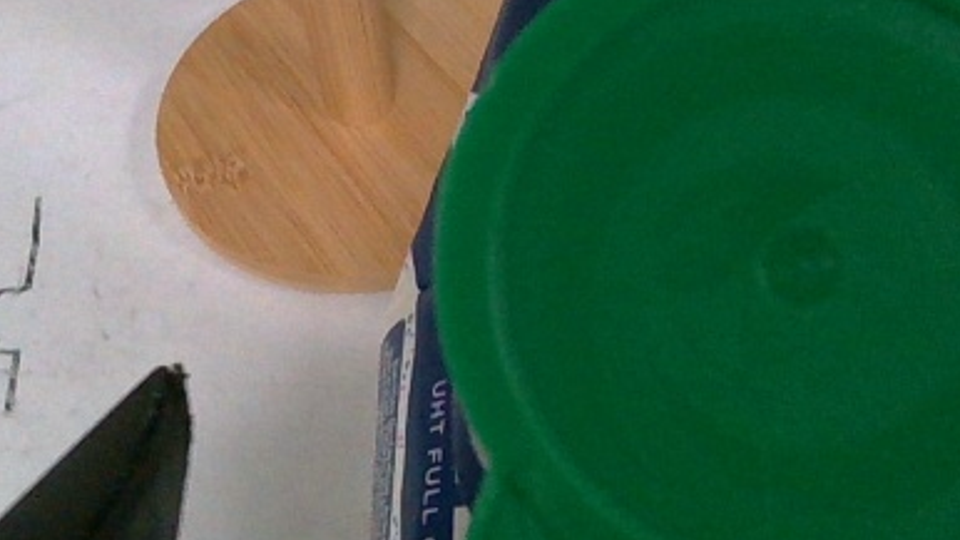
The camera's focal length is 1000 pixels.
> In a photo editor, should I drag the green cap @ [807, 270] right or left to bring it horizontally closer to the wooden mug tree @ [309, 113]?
left
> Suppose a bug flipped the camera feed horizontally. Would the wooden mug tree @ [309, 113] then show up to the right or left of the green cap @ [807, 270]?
right
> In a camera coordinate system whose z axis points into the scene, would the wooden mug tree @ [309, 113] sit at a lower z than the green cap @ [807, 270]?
no
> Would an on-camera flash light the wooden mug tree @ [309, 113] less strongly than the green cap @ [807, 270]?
yes
